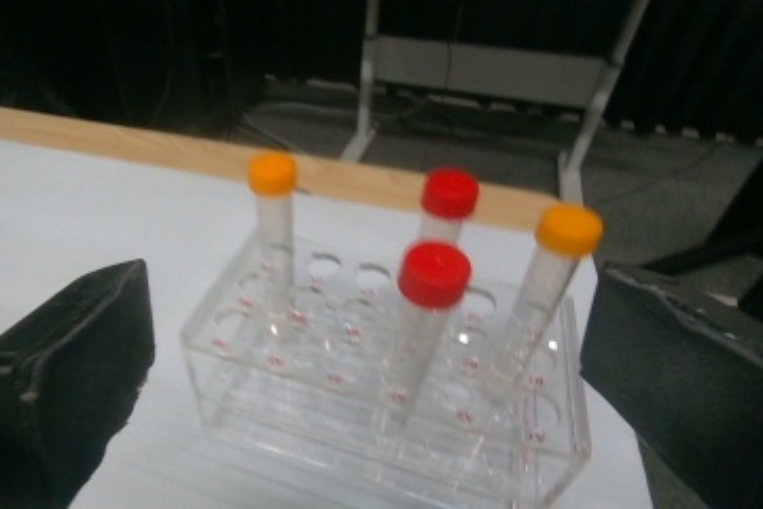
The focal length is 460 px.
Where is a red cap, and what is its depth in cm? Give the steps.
Location: (433, 278)
Edge pixels: (403, 266), (465, 284)
Apparent size = sqrt((465 - 403)^2 + (284 - 266)^2) = 65 px
Real size: about 1.8 cm
Distance from the camera = focal length * real size / apparent size = 460 * 1.8 / 65 = 12.7 cm
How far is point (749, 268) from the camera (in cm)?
124.1
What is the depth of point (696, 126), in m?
1.793
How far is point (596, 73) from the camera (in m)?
1.406
